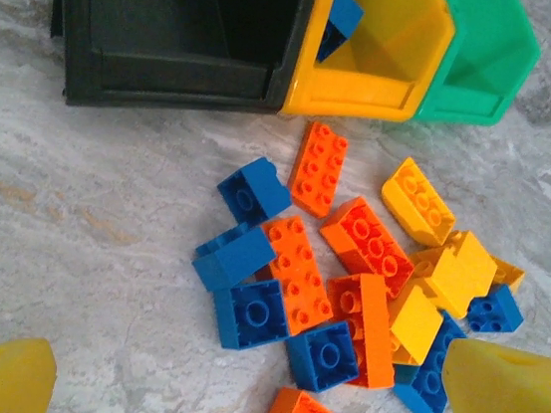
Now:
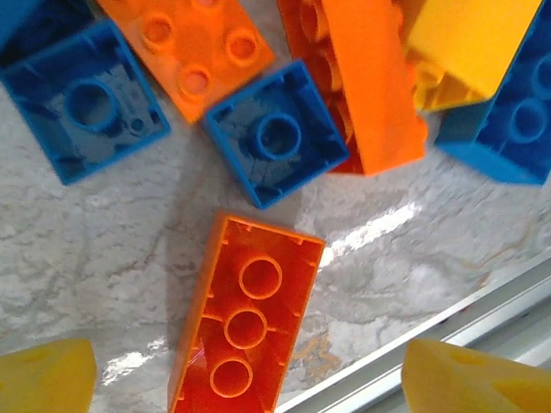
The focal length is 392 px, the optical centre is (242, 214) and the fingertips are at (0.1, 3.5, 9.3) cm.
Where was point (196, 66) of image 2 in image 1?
[304, 310]
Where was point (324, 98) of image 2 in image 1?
[352, 342]
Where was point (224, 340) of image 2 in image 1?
out of view
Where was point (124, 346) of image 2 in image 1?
out of view
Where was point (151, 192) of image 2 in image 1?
[247, 366]
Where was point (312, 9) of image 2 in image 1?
[351, 299]
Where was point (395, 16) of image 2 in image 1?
[387, 314]
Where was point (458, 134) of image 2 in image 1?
[401, 380]
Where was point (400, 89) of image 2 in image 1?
[386, 348]
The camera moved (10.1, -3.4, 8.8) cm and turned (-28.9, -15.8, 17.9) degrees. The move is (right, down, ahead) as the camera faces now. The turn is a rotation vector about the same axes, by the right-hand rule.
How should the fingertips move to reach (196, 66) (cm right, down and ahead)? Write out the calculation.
In image 1: (304, 310)
Lens distortion: small
With the camera's turn undone = (304, 310) rotated by (28.9, 15.8, -17.9) degrees = (423, 63)
Parallax in x = 423 - 196 = 227 px
Pixels from centre = 423 - 242 = 181 px
Depth = (focal length · move right - pixels from centre · move ahead) / parallax = (392 · 10.1 - 181 · 8.8) / 227 = (3959.2 - 1592.8) / 227 = 2366.4 / 227 = 10.4 cm
Right of the camera = (x - centre x) · depth / focal length = (196 - 242) · 10.4 / 392 = -1.2 cm
Down from the camera = (y - centre y) · depth / focal length = (66 - 214) · 10.4 / 392 = -3.9 cm
Offset = (right, down, depth) - fingertips = (-1.2, -3.9, 10.4) - (0.1, 3.5, 9.3) = (-1.3, -7.4, 1.1) cm
Is that point where the fingertips would close? no
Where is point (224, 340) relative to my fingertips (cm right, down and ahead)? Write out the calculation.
In image 1: out of view, so can't triangulate
Estimated depth ≈ 12.5 cm
Right of the camera = (x - centre x) · depth / focal length = (224 - 242) · 12.5 / 392 = -0.6 cm
Down from the camera = (y - centre y) · depth / focal length = (340 - 214) · 12.5 / 392 = 4.0 cm
Offset = (right, down, depth) - fingertips = (-0.6, 4.0, 12.5) - (0.1, 3.5, 9.3) = (-0.7, 0.5, 3.2) cm
Is that point where the fingertips would close? no
